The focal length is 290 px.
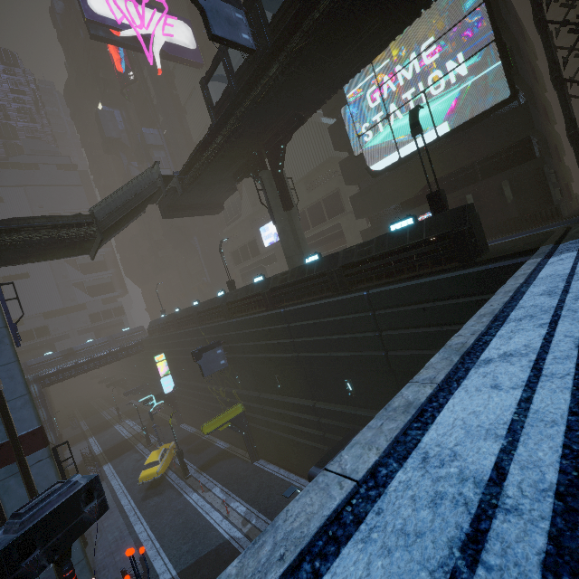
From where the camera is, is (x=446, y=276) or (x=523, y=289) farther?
(x=446, y=276)

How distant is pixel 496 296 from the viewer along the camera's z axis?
183 inches

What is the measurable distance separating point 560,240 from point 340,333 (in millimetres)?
8827

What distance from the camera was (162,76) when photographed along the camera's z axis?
5388cm

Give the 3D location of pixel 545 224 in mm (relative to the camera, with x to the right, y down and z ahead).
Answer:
(13732, -3476, 15555)

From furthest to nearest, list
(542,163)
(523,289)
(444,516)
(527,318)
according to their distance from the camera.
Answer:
1. (542,163)
2. (523,289)
3. (527,318)
4. (444,516)

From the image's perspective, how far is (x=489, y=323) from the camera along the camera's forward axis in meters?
3.61

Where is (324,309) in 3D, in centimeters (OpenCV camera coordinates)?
(178, 104, 1476)

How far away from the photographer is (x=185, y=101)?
46469 millimetres

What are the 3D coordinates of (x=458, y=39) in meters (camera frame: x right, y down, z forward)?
(9.60, -14.23, 16.47)

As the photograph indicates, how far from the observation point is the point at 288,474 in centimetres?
2119

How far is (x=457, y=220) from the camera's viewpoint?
10.3 m

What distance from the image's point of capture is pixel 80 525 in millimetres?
8680

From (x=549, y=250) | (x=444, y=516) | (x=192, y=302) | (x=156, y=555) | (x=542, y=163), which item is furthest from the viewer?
(x=192, y=302)

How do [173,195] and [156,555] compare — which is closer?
[156,555]

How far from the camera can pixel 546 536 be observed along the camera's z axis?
113 centimetres

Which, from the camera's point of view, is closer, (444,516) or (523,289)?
(444,516)

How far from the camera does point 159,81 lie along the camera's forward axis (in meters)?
53.4

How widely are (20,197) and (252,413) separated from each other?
267ft

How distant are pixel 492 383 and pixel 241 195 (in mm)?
44049

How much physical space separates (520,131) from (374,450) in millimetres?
20732

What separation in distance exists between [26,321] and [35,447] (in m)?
68.4

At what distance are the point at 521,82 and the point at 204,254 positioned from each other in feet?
157
